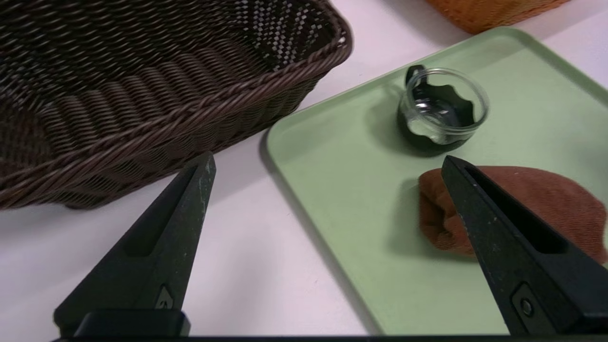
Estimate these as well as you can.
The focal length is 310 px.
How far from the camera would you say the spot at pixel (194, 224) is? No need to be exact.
10 centimeters.
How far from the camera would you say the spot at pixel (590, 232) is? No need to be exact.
21 centimeters.
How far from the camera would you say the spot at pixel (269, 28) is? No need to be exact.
32 centimeters.
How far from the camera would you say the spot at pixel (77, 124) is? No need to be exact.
29 centimeters.
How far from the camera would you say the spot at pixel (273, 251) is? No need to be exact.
25 centimeters.
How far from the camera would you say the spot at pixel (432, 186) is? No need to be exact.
25 centimeters.
